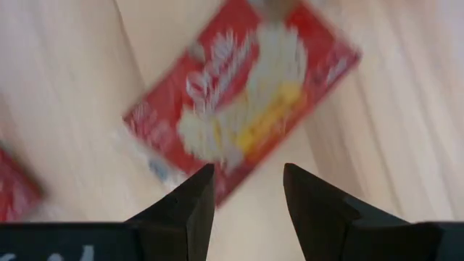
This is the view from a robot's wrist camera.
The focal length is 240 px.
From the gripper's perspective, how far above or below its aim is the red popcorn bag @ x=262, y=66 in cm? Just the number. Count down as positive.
-4.0
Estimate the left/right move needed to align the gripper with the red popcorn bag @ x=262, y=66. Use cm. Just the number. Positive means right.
+1.3
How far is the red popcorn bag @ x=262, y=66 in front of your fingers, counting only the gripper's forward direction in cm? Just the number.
8.6
